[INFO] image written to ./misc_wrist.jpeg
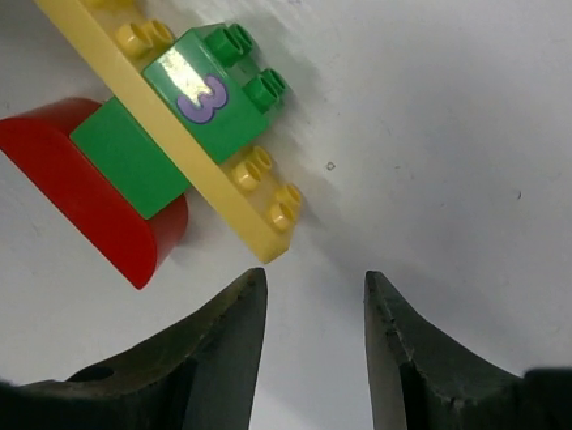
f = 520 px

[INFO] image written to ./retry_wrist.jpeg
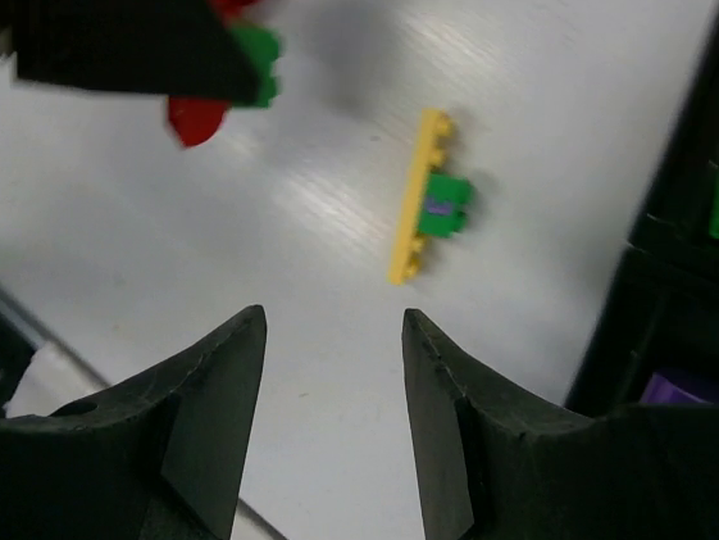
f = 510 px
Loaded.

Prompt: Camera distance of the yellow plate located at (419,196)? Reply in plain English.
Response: Along the camera's viewing axis, the yellow plate located at (419,196) is 268 mm out.

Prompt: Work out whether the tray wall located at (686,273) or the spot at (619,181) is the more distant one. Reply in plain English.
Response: Comparing the tray wall located at (686,273) with the spot at (619,181), the object at greater depth is the spot at (619,181).

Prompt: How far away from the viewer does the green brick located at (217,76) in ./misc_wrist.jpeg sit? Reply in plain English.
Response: The green brick located at (217,76) in ./misc_wrist.jpeg is at a depth of 135 mm.

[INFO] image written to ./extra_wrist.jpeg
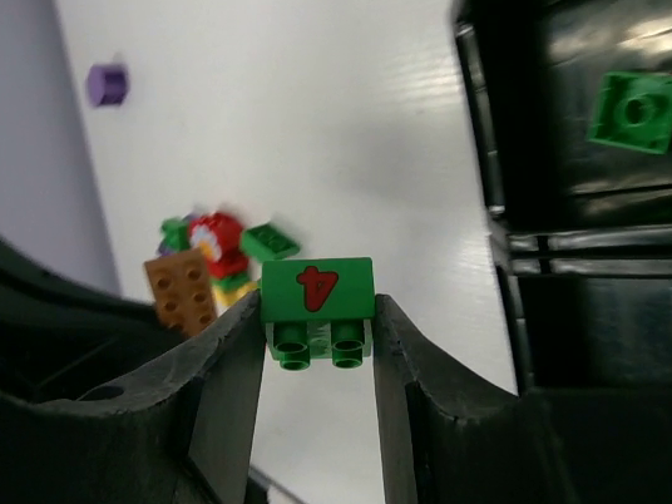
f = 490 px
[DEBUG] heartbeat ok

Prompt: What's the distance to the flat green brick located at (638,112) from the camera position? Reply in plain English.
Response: The distance between the lens and the flat green brick located at (638,112) is 215 mm.

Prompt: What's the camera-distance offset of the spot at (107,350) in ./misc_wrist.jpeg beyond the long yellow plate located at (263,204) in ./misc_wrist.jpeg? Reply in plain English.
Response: Taking the long yellow plate located at (263,204) in ./misc_wrist.jpeg as the reference, the spot at (107,350) in ./misc_wrist.jpeg is farther away by 64 mm.

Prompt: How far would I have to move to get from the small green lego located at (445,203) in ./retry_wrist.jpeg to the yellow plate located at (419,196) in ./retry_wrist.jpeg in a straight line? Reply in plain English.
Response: The distance from the small green lego located at (445,203) in ./retry_wrist.jpeg to the yellow plate located at (419,196) in ./retry_wrist.jpeg is 14 mm.

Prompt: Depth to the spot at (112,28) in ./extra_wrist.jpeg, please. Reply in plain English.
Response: From where the picture was taken, the spot at (112,28) in ./extra_wrist.jpeg is about 589 mm away.

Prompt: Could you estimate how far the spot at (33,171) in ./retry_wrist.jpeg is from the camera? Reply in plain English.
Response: The image puts the spot at (33,171) in ./retry_wrist.jpeg at a depth of 386 mm.

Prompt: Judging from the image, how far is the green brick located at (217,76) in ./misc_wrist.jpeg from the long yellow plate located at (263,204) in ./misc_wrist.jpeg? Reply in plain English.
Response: Measured point to point, the green brick located at (217,76) in ./misc_wrist.jpeg and the long yellow plate located at (263,204) in ./misc_wrist.jpeg are 39 mm apart.

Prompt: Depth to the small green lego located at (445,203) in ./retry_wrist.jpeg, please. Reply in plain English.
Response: The distance from the camera to the small green lego located at (445,203) in ./retry_wrist.jpeg comes out to 268 mm.

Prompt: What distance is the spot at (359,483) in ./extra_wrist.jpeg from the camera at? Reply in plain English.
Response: From where the picture was taken, the spot at (359,483) in ./extra_wrist.jpeg is about 487 mm away.

